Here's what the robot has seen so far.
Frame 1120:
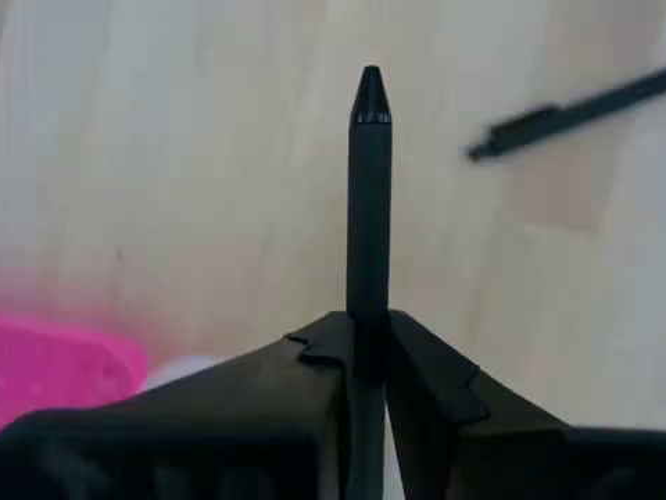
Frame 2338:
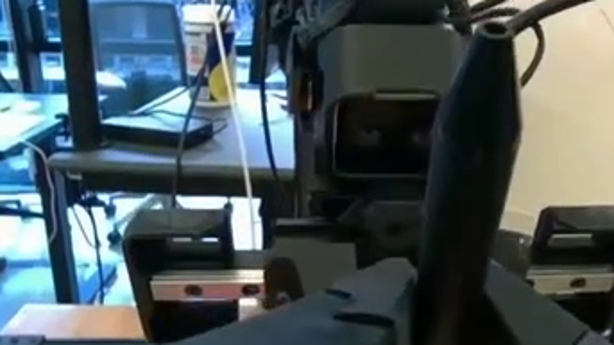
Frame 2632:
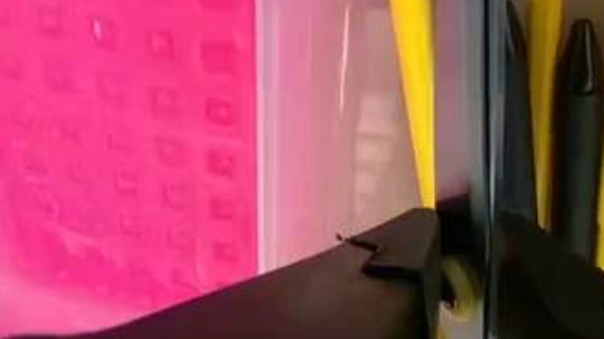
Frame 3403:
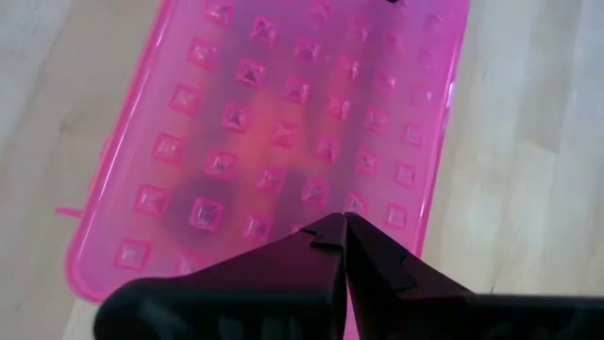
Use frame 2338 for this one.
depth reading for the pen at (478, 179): 3.0 inches
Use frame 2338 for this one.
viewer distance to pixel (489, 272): 3.6 inches
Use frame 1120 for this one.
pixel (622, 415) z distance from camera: 8.7 inches
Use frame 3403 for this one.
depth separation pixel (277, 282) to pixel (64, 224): 3.6 inches
